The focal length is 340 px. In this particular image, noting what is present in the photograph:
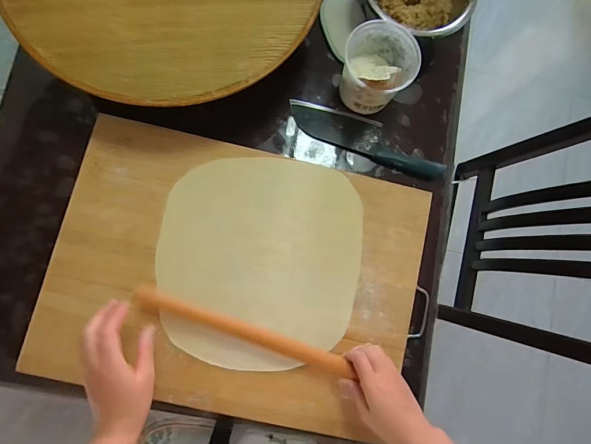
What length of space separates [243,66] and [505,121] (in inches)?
60.88

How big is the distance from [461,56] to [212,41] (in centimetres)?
46.8

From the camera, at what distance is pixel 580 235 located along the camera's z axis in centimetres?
60.8

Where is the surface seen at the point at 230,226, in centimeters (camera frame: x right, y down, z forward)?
(-10.4, 0.8, 53.9)

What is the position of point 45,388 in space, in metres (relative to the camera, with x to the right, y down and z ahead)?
(-0.391, 0.259, 0.527)

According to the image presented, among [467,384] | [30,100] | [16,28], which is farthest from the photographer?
[467,384]

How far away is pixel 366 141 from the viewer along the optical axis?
596mm

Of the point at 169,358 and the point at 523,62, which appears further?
the point at 523,62

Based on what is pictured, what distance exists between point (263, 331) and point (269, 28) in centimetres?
42.6

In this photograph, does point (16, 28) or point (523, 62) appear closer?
point (16, 28)

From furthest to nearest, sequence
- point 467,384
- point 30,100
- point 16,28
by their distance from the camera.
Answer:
point 467,384 → point 30,100 → point 16,28

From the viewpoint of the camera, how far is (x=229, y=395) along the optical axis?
519 mm

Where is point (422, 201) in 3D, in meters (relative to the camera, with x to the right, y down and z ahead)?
(0.217, -0.035, 0.576)

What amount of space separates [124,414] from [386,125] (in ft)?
1.904

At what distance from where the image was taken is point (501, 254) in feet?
2.600

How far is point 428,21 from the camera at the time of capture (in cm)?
60.7

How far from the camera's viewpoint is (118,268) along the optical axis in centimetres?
51.5

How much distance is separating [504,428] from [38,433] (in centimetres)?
199.5

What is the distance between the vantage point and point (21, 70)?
57.0cm

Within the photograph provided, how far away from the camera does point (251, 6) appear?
474mm

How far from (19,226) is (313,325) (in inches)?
19.71

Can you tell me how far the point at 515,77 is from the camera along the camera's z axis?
1.690 metres

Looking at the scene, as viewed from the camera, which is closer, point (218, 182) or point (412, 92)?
point (218, 182)
